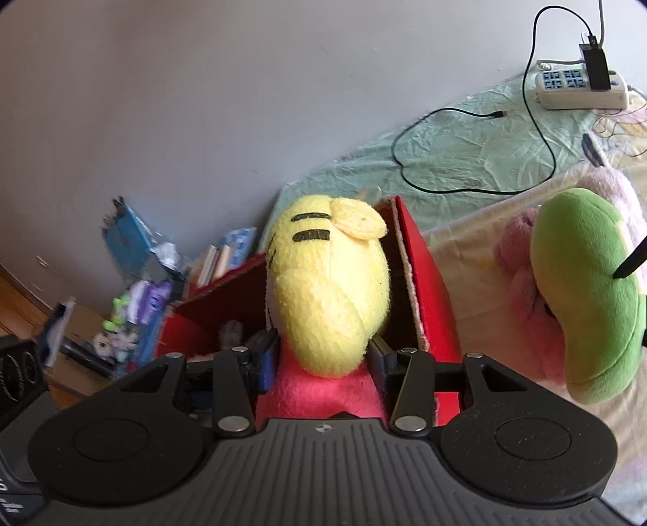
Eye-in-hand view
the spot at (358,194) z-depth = 489 millimeters.
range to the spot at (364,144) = 589 millimeters.
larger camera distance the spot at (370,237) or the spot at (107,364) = The spot at (107,364).
